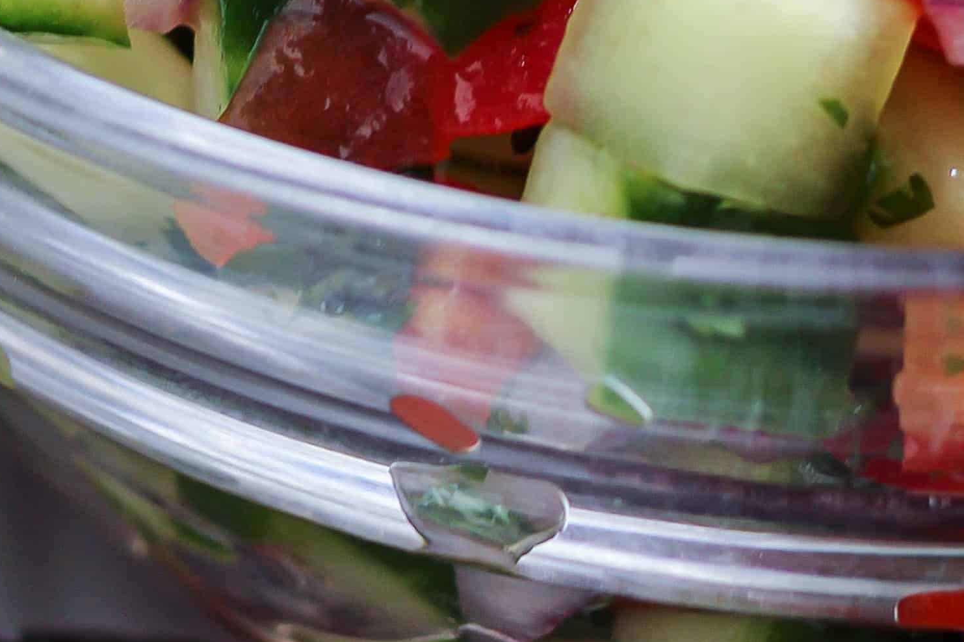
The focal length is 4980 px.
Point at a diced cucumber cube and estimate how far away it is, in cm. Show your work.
Position in the image: (734, 66)
Opposite edges: (573, 19), (883, 106)
Size in the image = √((883 − 573)² + (106 − 19)²) = 322 px
Physical size ≈ 1.4 cm
Distance = focal length × physical size ÷ size in the image = 4980 × 1.4 ÷ 322 = 21.7 cm
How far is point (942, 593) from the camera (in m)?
0.22
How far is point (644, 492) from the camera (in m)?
0.22
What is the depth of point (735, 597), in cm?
21.9
